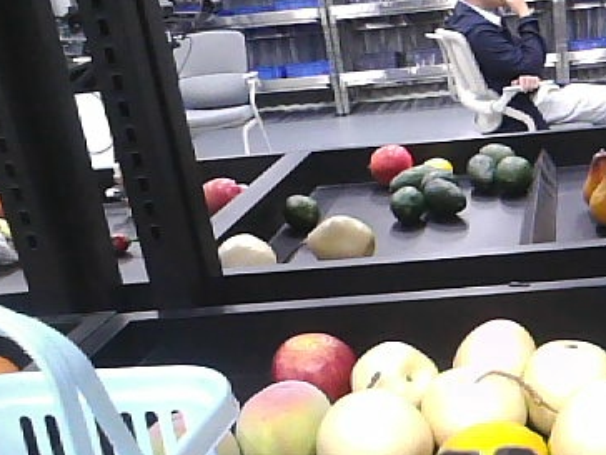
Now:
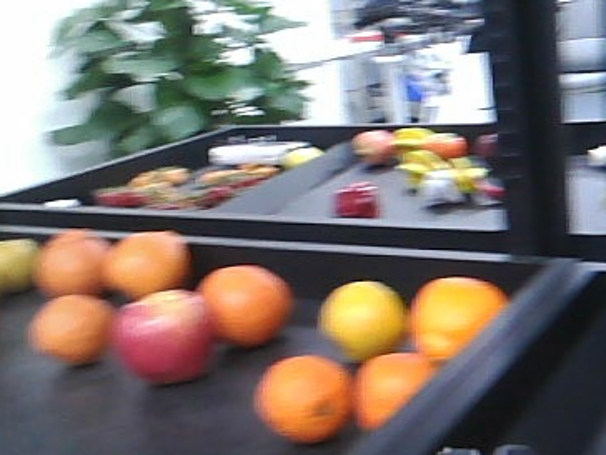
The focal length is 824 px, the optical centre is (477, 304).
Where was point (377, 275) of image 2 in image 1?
out of view
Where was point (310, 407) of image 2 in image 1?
out of view
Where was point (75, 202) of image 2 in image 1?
out of view
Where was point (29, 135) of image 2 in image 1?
out of view
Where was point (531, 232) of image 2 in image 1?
[63, 290]
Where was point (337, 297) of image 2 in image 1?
out of view
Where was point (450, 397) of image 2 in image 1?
out of view
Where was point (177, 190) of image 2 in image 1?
out of view
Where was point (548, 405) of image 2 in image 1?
out of view
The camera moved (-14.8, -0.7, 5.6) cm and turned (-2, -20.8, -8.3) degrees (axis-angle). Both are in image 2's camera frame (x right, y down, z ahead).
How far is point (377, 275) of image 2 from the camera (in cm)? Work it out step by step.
In image 1: out of view, so can't triangulate
Depth by eye ≈ 98.6 cm
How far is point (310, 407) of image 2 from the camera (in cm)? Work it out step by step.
In image 1: out of view, so can't triangulate
Depth by eye ≈ 67.5 cm
